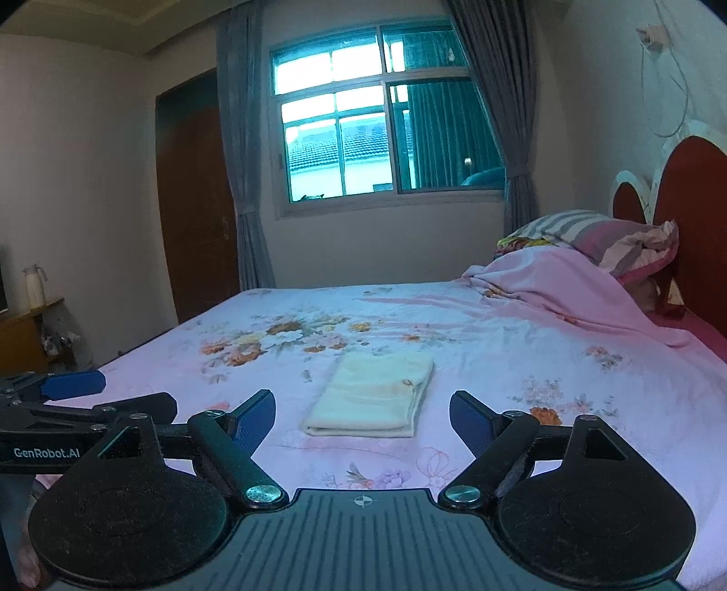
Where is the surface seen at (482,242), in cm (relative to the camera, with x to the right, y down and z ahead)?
(76.8, -46.7, 206.7)

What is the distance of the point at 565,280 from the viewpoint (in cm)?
89.2

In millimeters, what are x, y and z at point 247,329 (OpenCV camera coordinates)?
(-424, 57, 1160)

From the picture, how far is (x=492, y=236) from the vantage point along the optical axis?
2045 millimetres

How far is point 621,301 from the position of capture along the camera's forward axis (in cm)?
77.7

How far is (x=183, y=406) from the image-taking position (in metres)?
0.68

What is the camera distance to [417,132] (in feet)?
6.86

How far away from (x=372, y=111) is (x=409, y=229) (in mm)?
928

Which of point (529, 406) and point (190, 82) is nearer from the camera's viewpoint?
point (529, 406)

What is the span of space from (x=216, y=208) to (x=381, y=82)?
61.64 inches

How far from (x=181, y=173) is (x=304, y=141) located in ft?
3.63

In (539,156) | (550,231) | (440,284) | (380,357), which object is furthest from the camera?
(539,156)

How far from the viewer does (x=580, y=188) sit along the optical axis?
5.583 ft

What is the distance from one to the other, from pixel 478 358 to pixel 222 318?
1.05 metres

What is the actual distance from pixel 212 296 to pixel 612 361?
267.4 cm

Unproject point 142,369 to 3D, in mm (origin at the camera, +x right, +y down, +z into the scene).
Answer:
(-708, 177, 890)

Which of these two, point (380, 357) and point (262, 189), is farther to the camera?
point (262, 189)

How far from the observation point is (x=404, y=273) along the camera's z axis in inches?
87.35

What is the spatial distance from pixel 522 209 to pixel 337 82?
1.60 metres

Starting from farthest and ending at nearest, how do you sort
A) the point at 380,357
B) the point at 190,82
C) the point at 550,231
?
the point at 190,82 > the point at 550,231 > the point at 380,357

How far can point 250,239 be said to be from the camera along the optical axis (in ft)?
7.38

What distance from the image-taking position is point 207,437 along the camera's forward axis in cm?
7.5
